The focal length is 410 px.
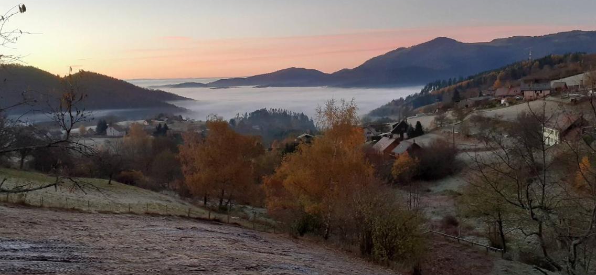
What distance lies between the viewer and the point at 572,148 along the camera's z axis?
30.8ft

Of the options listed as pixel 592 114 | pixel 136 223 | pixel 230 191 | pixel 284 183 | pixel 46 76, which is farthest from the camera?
pixel 46 76

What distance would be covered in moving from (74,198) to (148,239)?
503 inches

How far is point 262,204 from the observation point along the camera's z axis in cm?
3873

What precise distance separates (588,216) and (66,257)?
43.7 feet

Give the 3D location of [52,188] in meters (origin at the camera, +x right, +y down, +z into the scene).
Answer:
(-16.27, 3.38, 27.49)

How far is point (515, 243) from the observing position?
2786 centimetres

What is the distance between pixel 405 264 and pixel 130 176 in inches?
1355

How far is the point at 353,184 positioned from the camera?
18950mm

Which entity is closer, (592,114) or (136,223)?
(592,114)

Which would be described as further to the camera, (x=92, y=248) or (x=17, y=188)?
(x=92, y=248)

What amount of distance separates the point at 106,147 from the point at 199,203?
27.1 metres

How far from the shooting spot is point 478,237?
1180 inches

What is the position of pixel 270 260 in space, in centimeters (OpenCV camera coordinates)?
(-89, 403, 1339)

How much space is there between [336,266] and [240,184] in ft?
58.3

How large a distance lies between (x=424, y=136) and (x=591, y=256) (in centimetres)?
6562

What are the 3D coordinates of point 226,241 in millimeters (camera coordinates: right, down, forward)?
(-2714, 3989, 15715)

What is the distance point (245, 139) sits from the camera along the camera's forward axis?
32405mm

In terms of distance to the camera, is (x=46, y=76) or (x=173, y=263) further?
(x=46, y=76)

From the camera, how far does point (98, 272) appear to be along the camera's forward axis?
9.60 meters

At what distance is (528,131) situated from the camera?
40.0 ft

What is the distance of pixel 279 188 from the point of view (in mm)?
29903

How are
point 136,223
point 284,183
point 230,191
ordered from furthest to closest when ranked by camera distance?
point 230,191 → point 284,183 → point 136,223
